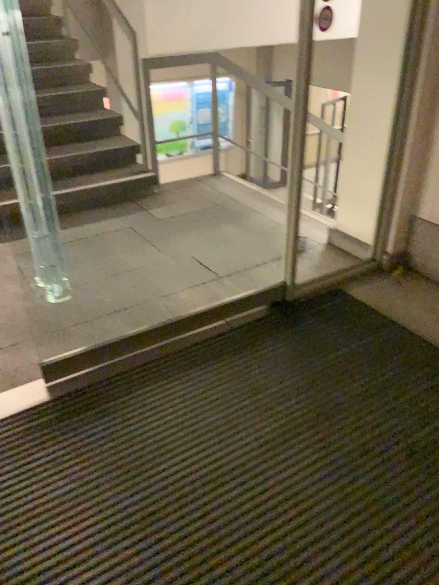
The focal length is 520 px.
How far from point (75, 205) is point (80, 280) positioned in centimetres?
109

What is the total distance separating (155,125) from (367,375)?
8.70 ft

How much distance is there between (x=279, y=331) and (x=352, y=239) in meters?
0.97

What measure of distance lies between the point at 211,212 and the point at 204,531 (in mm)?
2522

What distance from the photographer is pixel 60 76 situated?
421 centimetres

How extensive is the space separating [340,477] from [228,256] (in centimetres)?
165

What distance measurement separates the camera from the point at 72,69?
4.33m

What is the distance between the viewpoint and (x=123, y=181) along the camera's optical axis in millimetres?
4010

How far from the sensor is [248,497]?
1674mm

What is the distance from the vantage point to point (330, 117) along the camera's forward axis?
3.13 metres

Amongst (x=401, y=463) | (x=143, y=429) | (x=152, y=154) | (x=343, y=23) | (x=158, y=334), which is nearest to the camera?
(x=401, y=463)

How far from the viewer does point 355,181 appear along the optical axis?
2941 mm

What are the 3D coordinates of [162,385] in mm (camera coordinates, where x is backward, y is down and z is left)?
(-2137, 383, 233)

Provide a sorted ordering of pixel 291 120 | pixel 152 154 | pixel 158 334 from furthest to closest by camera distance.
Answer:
pixel 152 154, pixel 158 334, pixel 291 120

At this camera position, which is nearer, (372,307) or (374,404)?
(374,404)

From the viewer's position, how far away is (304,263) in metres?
2.91

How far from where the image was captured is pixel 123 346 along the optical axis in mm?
2346

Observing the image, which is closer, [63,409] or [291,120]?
[63,409]

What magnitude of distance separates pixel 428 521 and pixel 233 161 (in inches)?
131

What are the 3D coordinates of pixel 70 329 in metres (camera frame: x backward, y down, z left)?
(-2.51, 0.18, 0.72)

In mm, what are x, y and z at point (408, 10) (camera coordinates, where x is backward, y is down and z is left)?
(-2338, -1287, -864)

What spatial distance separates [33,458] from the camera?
1.82 m

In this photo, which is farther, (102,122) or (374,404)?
(102,122)
